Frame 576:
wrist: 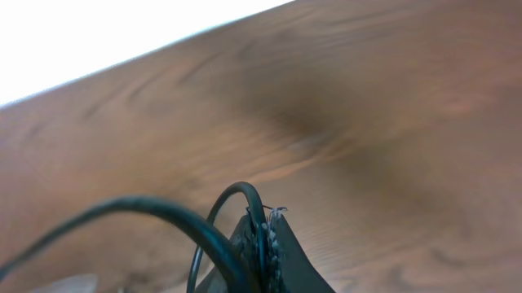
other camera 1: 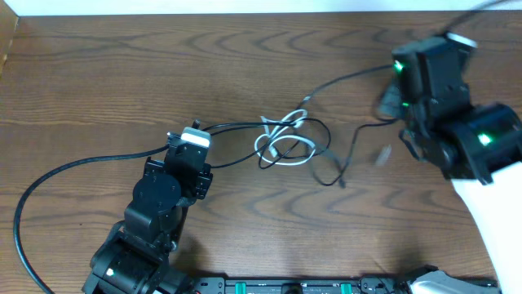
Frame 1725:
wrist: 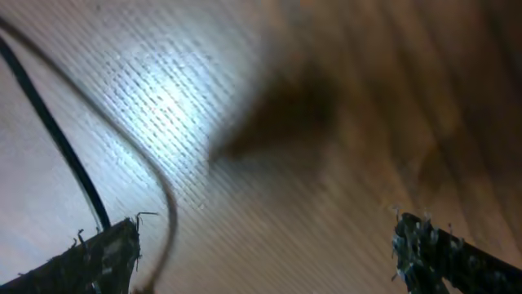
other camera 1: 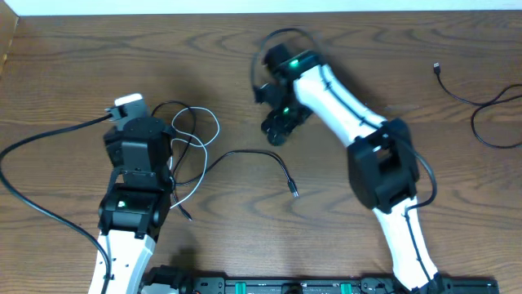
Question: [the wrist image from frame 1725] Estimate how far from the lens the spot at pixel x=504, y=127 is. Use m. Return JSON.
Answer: {"estimate_m": 0.099}

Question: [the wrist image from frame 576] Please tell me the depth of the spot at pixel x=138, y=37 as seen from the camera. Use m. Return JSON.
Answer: {"estimate_m": 0.525}

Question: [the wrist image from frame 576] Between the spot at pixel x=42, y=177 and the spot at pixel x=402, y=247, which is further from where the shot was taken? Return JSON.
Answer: {"estimate": "spot at pixel x=42, y=177"}

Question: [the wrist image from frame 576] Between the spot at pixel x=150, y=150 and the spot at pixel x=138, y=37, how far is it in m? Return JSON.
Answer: {"estimate_m": 0.237}

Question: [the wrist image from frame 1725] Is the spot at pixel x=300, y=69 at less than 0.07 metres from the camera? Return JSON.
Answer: {"estimate": false}

